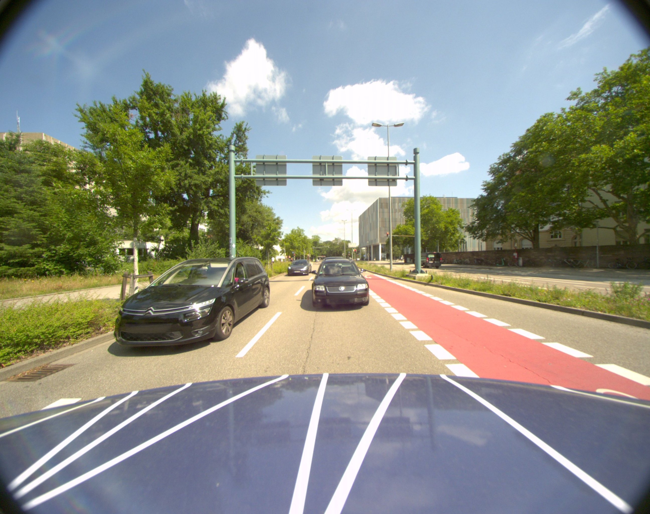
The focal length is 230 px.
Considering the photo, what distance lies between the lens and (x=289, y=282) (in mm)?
15570

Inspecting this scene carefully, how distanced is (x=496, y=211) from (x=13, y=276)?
132ft

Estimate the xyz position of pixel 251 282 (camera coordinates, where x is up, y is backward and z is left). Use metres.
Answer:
(-0.62, -6.19, 2.02)

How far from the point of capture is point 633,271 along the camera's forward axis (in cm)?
1853

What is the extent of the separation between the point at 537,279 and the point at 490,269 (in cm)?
1340

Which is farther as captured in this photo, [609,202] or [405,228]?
[405,228]

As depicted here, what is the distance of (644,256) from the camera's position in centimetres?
1953

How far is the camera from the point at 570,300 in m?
6.63

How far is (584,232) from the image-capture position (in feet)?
95.9

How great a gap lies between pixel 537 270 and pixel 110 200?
31647mm

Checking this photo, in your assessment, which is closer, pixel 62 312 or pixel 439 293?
pixel 62 312

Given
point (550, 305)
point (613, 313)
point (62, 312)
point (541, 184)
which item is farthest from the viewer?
point (541, 184)

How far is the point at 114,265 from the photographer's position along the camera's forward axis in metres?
13.9

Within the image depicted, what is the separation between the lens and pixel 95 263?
1347 cm

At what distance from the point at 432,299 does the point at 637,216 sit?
105ft

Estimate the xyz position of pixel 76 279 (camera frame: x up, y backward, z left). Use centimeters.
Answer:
(-96, -1114, 1217)

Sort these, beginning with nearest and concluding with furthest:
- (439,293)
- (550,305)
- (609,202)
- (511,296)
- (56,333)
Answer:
(56,333) < (550,305) < (511,296) < (439,293) < (609,202)

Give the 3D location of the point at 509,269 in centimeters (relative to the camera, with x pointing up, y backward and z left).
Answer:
(-115, -2572, -2061)

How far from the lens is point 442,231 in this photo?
56.6m

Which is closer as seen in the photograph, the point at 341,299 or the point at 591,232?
the point at 341,299

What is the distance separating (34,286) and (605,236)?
5006 centimetres

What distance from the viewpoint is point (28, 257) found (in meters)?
11.5

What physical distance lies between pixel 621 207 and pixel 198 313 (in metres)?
39.7
